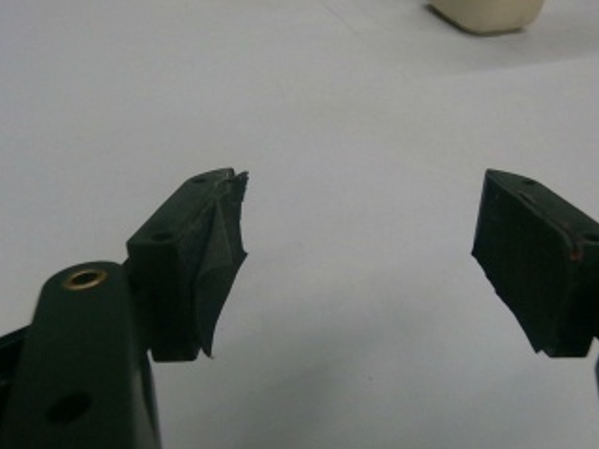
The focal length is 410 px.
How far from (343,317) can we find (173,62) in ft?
0.641

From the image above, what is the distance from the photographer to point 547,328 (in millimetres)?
79

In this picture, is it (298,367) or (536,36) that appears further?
(536,36)

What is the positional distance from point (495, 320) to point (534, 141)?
0.442ft

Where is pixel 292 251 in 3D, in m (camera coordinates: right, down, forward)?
(-0.002, 0.011, 0.164)

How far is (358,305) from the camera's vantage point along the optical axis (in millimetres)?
148

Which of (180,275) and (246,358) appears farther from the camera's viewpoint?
(246,358)

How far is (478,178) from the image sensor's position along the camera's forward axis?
7.89 inches

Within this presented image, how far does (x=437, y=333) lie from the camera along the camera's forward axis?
142 millimetres

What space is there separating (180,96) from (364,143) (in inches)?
4.13

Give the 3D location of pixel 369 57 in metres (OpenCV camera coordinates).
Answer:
(0.050, -0.118, 0.281)

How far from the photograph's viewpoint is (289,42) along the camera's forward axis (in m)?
0.286

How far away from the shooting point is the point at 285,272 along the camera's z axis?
15.7cm

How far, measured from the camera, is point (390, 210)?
0.597ft

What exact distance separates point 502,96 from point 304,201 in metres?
0.171

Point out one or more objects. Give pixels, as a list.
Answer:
- cup [487,12]

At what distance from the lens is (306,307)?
147mm

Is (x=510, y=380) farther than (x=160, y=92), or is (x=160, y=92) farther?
(x=160, y=92)
